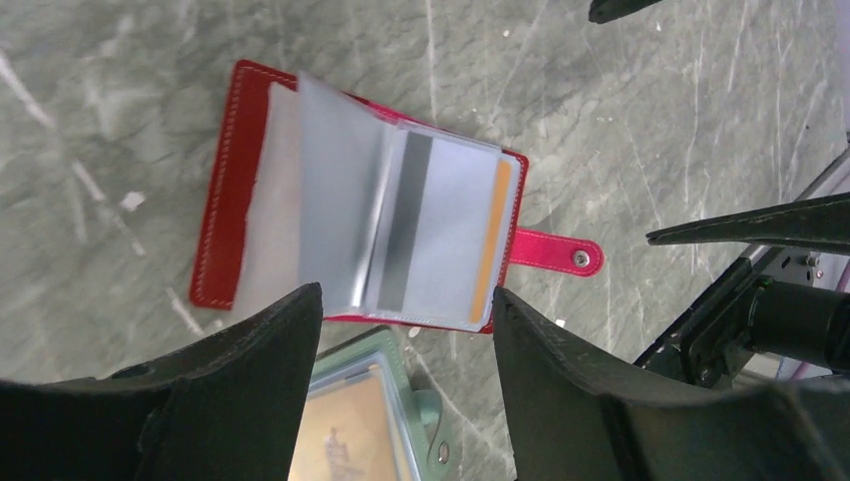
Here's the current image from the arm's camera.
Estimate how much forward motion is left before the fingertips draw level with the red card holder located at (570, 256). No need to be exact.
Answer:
0.07 meters.
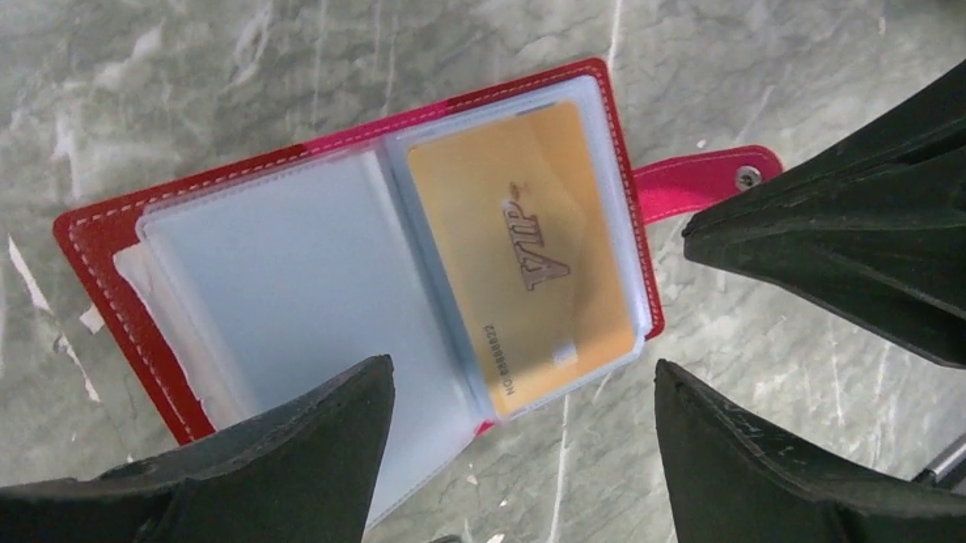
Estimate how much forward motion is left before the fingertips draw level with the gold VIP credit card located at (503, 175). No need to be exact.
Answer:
0.05 meters.
